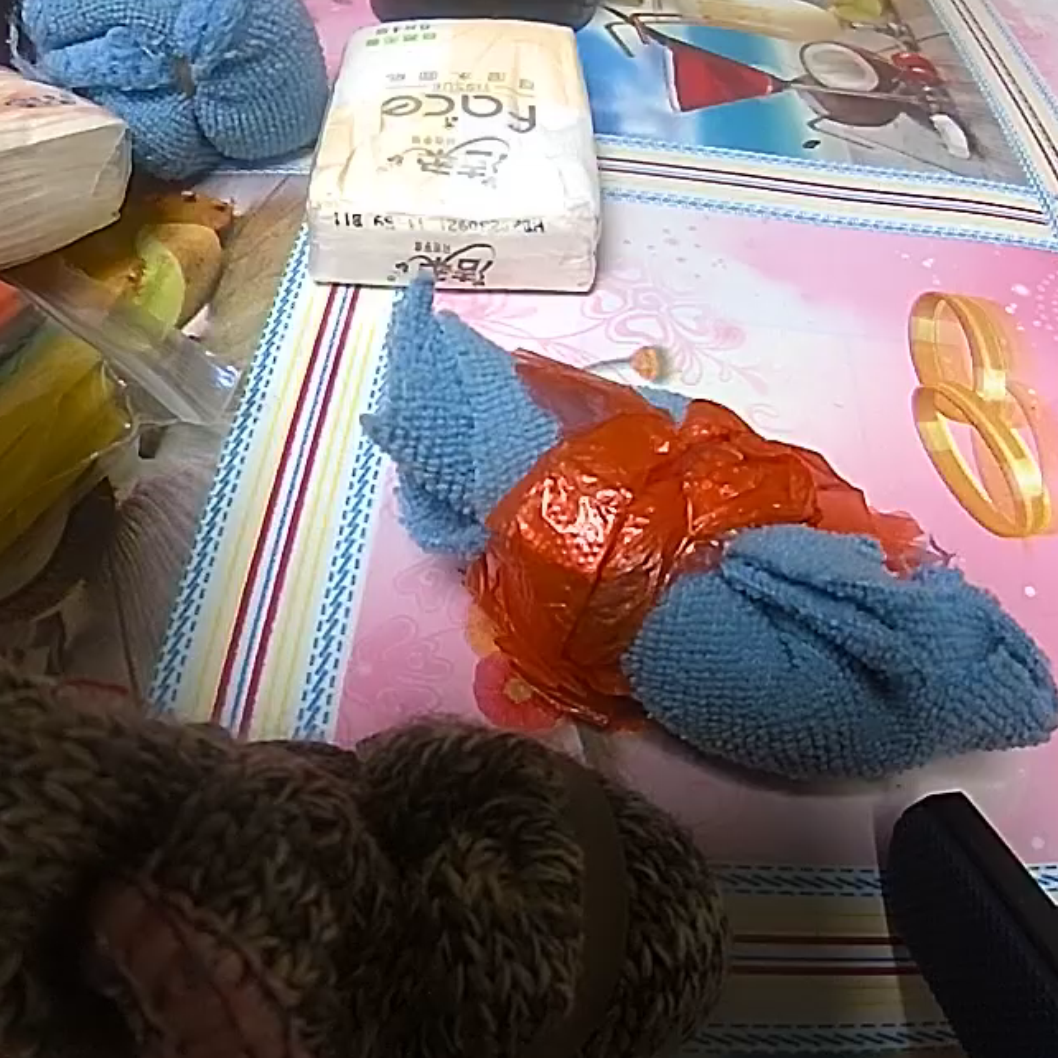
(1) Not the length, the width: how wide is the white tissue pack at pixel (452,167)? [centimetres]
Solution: 4.8 centimetres
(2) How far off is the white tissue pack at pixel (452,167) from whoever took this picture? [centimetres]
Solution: 16.3 centimetres
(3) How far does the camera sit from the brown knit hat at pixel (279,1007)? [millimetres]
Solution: 52 millimetres
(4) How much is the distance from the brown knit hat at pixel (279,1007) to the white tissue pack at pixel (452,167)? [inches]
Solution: 5.5 inches
